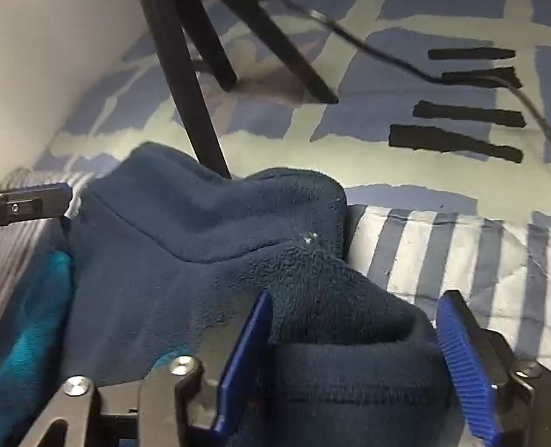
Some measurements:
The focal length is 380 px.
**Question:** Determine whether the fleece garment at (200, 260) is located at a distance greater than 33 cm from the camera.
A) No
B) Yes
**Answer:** A

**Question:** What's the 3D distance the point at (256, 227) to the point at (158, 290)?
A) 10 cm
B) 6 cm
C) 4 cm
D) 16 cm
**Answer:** B

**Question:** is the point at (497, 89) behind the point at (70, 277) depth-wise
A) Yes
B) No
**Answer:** B

